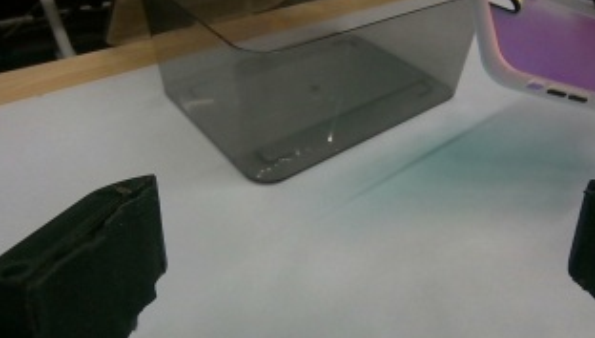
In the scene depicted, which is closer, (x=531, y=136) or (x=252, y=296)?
(x=252, y=296)

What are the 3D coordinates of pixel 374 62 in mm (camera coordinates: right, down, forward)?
(52, -72, 278)

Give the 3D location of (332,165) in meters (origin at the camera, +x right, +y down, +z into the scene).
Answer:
(0.026, -0.003, 0.305)

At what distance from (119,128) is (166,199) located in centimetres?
9.2

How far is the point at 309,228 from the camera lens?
0.855ft

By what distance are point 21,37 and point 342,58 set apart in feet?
5.675

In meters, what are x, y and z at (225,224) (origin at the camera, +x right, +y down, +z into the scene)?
(-0.044, 0.035, 0.263)

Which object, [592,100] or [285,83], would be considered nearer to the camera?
[592,100]

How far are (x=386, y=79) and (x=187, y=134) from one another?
157mm

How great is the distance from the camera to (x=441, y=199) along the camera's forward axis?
281 mm

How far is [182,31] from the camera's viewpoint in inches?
10.93

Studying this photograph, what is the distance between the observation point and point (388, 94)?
31.0 cm

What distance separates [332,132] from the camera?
0.294 m

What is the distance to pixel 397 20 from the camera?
267 mm

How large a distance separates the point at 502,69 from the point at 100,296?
18.1cm

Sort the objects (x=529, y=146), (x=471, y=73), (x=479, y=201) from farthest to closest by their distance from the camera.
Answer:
(x=471, y=73) → (x=529, y=146) → (x=479, y=201)

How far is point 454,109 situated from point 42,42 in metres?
1.715

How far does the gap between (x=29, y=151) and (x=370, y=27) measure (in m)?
0.255

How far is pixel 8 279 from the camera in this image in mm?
56

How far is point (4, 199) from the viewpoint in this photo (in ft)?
0.907

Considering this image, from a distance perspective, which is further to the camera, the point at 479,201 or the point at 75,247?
the point at 479,201

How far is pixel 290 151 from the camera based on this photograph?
0.279 m

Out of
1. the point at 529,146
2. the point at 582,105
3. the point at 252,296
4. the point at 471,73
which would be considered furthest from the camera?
the point at 471,73
